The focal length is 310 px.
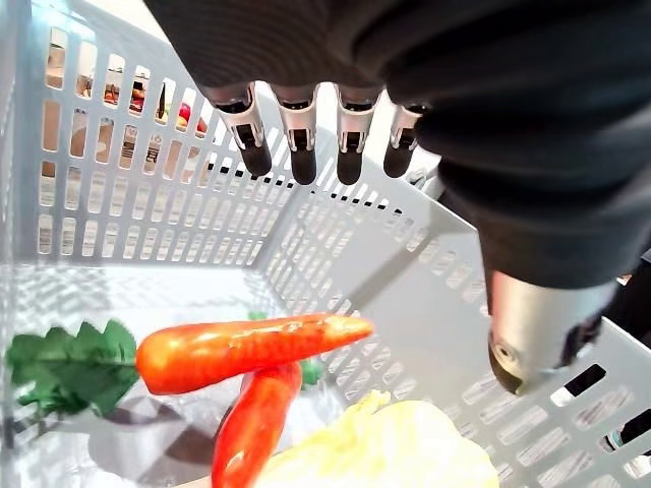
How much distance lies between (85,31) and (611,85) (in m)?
0.275

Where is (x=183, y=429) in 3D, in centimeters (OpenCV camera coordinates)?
(-11.0, 12.9, 22.3)

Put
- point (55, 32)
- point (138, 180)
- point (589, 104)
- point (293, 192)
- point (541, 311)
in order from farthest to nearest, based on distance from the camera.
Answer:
1. point (293, 192)
2. point (138, 180)
3. point (55, 32)
4. point (541, 311)
5. point (589, 104)

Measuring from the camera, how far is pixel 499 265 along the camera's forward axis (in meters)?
0.105

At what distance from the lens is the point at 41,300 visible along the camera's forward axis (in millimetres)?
238

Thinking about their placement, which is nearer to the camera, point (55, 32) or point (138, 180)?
point (55, 32)

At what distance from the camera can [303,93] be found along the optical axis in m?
0.133

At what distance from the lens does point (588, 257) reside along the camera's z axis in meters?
0.086

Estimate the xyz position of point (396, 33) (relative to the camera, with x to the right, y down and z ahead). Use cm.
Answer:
(1.5, -5.2, 7.3)

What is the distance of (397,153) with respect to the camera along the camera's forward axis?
184 mm

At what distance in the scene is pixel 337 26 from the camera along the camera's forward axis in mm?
73

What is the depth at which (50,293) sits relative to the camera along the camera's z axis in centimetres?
24.6

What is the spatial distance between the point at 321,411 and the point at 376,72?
0.268 meters

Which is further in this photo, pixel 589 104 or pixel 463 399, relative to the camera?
pixel 463 399

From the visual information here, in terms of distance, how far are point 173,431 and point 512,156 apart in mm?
261

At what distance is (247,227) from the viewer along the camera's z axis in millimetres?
352

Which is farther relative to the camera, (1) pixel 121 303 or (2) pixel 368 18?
(1) pixel 121 303

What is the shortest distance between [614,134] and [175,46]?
119 mm

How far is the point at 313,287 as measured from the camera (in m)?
0.330

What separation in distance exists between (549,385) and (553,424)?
2.0 cm

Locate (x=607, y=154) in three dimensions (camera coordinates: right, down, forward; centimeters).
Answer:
(6.5, -2.4, 7.4)

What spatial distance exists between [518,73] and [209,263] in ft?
1.120

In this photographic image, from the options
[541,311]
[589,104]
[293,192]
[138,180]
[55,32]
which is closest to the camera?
[589,104]
